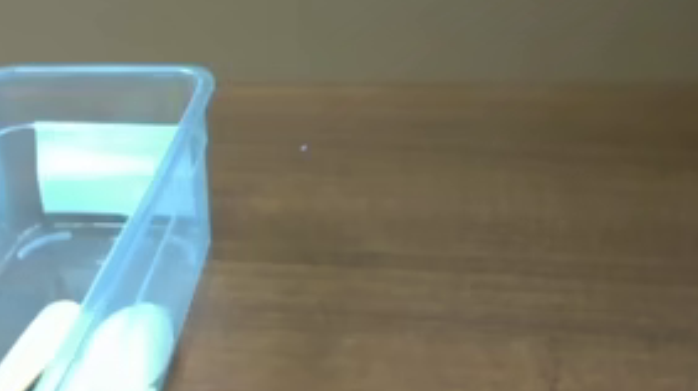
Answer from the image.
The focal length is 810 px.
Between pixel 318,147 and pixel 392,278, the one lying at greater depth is pixel 318,147.
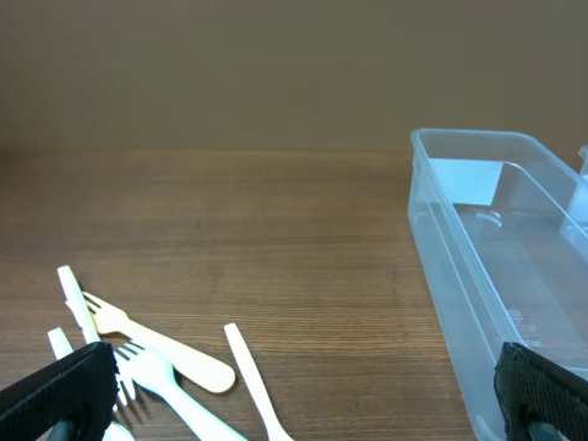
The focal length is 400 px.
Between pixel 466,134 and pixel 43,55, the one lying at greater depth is pixel 43,55.
